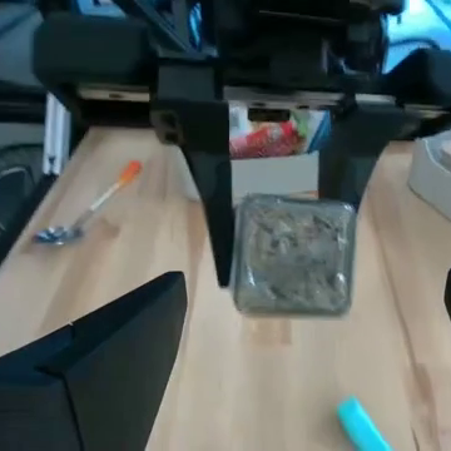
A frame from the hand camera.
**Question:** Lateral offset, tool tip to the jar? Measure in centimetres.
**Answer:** left: 0.9 centimeters

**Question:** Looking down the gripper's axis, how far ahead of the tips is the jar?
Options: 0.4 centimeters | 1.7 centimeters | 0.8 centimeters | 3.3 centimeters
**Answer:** 3.3 centimeters

